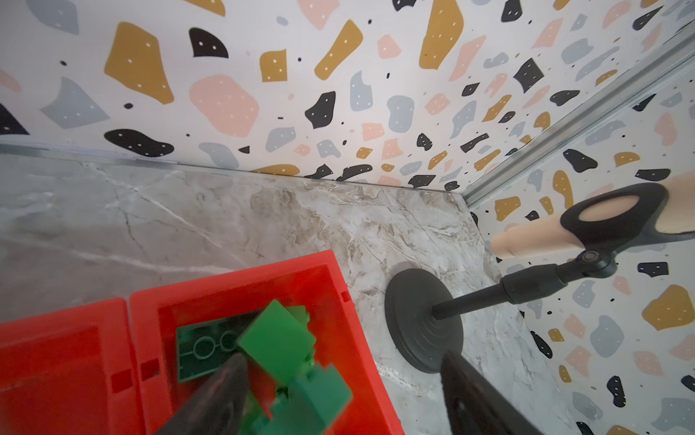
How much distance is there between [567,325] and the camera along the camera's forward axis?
431mm

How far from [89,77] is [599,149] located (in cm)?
63.7

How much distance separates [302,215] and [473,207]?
1.418ft

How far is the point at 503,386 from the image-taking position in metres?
0.32

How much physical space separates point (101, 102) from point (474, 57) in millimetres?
347

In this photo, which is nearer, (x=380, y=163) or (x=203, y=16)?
(x=203, y=16)

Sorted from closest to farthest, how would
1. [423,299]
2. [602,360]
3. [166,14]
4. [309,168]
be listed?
1. [166,14]
2. [423,299]
3. [309,168]
4. [602,360]

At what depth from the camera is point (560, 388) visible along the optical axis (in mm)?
437

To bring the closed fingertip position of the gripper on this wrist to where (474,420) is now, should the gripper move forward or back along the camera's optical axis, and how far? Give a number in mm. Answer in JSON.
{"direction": "back", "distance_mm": 24}

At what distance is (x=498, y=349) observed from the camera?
0.35 metres

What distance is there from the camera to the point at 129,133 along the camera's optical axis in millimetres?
221

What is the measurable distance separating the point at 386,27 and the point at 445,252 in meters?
0.30

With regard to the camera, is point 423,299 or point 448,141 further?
point 448,141

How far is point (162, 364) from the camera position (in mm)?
110

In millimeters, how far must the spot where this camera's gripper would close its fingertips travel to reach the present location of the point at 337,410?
65

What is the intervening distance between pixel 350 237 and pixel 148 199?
205 mm

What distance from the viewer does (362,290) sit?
0.918 ft

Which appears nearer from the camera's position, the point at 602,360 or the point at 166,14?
the point at 166,14

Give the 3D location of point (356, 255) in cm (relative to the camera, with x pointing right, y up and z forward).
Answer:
(1.6, -2.9, 29.7)

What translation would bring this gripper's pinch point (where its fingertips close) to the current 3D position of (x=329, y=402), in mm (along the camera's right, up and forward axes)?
(-7, -42, 47)

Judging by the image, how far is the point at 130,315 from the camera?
0.379 ft

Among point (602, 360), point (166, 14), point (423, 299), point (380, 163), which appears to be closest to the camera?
point (166, 14)

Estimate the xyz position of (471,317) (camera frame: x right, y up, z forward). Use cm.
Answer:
(18.5, -11.7, 35.2)

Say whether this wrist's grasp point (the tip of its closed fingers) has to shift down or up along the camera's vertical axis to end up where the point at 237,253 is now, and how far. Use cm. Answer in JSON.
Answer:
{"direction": "up", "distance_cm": 3.0}

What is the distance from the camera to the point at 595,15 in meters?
0.26

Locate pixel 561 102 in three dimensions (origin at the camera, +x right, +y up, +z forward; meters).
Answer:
(0.328, 0.180, 0.365)

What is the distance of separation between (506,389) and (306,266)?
0.34 metres
